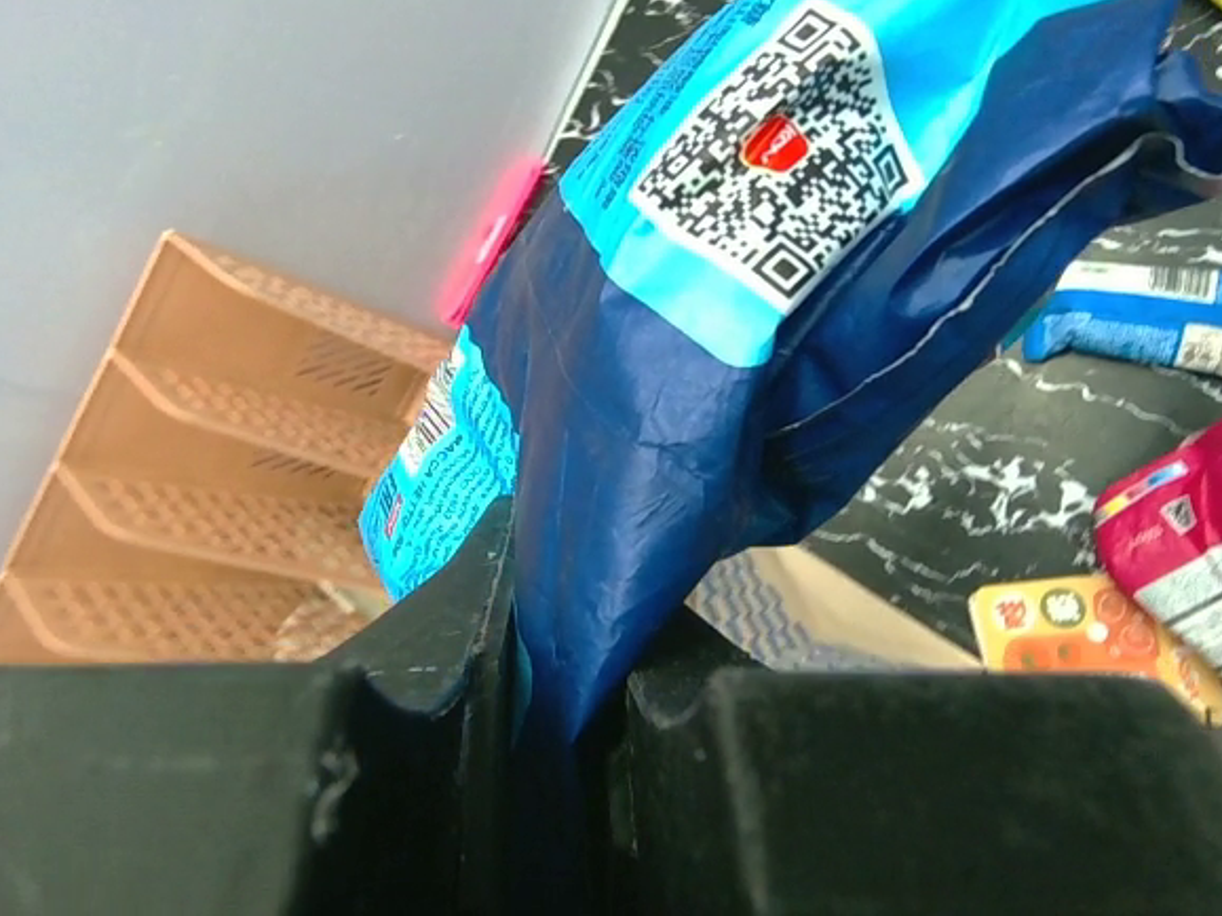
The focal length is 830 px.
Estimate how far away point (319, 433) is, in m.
0.559
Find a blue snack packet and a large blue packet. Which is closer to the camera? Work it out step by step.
Blue snack packet: pixel (1170, 315), depth: about 44.1 cm
Large blue packet: pixel (828, 207), depth: about 7.8 cm
Compare the depths: 7.8 < 44.1
Answer: large blue packet
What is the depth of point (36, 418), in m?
0.508
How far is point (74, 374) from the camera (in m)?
0.514
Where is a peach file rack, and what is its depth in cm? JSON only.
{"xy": [186, 535], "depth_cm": 51.1}
